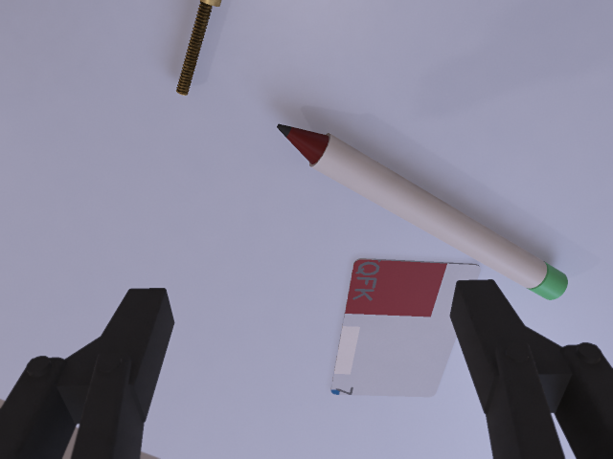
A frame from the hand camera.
Q: Could you estimate how far the bolt at column 195, row 45 is from the fingertips of the gripper?
A: 84 mm
Q: Along the direction of approach, how far does the marker at column 425, row 210 lie ahead of the tips?
A: 51 mm
Q: How far should you strafe to line up with the marker at column 425, row 210?
A: right 42 mm
Q: The card at column 397, row 327 vs. the spot at pixel column 325, row 98 — which is nearer the gripper?
A: the spot at pixel column 325, row 98
